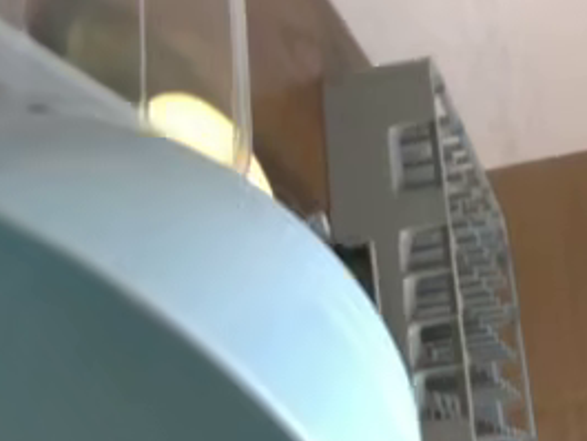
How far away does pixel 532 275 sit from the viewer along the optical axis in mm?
1116

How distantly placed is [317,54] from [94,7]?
0.341 m

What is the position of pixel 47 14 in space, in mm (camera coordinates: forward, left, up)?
(324, 98, 83)

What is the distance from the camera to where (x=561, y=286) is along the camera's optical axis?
3.583 ft

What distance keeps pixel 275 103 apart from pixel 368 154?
0.349 feet

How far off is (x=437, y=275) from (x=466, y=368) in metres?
0.079

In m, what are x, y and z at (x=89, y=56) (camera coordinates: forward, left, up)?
(0.346, 0.087, 0.071)

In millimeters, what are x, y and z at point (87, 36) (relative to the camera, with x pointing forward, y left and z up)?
(348, 89, 80)

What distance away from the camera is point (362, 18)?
0.775 m

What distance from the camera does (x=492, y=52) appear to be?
856 mm

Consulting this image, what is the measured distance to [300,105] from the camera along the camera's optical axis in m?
0.607

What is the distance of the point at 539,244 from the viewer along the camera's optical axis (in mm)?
1125

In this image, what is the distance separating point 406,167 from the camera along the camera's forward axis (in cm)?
60.6

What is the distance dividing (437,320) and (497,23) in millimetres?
399

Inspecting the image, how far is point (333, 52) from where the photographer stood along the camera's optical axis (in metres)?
0.732

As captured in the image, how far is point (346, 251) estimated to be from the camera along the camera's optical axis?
60.4 cm

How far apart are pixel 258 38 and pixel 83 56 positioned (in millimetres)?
227
